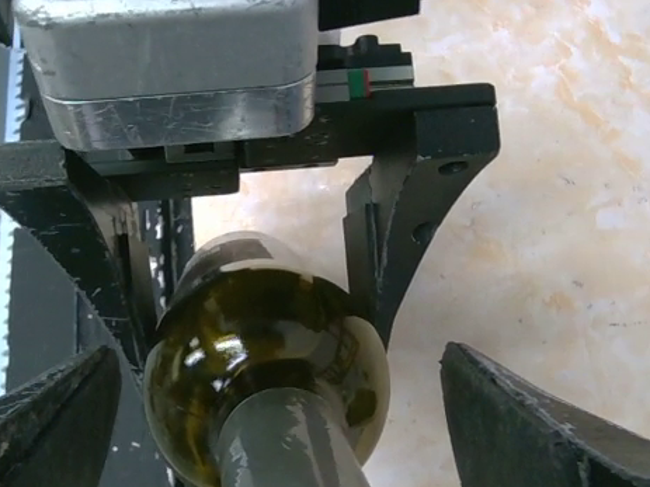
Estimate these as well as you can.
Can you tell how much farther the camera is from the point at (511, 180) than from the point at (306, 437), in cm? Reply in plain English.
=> With the point at (306, 437) set to zero depth, the point at (511, 180) sits at 24.5cm.
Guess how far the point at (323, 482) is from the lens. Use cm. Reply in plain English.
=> Along the camera's viewing axis, the point at (323, 482) is 9.7cm out.
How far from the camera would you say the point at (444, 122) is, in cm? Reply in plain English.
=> Looking through the camera, the point at (444, 122) is about 14.6cm away.
